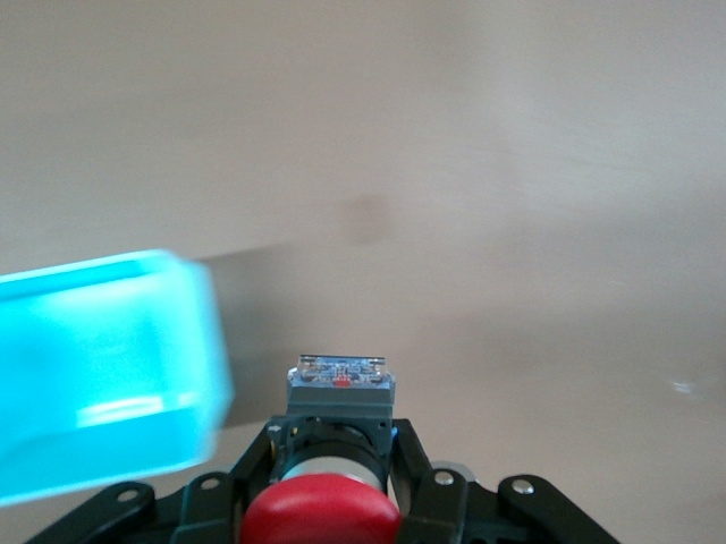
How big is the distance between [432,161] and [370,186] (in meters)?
0.042

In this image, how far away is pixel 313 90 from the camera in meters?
0.269

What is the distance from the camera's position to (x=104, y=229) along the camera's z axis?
0.269 m

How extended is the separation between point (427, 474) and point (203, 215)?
0.213m

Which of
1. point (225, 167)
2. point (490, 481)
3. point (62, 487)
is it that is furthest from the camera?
point (490, 481)

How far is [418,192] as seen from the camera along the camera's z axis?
27.7cm

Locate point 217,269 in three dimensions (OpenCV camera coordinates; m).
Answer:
(-0.093, -0.005, 0.274)

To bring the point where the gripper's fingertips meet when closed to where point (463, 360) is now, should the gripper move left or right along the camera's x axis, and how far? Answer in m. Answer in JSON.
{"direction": "right", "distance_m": 0.073}

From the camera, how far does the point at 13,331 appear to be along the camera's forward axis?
0.269 m

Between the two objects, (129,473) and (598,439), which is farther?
(598,439)

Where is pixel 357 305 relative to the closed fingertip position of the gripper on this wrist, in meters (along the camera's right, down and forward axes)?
(0.005, -0.044, 0.116)

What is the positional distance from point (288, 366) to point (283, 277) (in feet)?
0.188

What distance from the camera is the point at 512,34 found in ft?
0.895

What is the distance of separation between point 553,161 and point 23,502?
400 mm

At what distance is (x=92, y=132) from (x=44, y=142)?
29 millimetres

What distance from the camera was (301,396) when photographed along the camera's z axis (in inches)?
5.69

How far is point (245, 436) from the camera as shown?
0.924 feet

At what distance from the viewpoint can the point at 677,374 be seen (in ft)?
0.964

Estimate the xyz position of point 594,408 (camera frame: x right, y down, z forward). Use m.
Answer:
(0.153, 0.088, 0.293)

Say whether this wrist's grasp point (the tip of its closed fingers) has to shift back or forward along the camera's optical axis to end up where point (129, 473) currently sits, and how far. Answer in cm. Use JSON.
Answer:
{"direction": "forward", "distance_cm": 4.8}

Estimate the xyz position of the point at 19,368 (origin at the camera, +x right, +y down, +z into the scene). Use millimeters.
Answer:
(-215, 57, 271)

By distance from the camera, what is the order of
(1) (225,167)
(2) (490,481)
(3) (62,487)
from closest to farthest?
(3) (62,487) < (1) (225,167) < (2) (490,481)

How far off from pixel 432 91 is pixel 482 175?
0.199 feet

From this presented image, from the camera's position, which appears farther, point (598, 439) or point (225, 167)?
point (598, 439)

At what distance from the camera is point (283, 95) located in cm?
26.9

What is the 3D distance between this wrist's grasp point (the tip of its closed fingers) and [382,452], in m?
0.033

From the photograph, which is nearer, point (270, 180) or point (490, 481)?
point (270, 180)
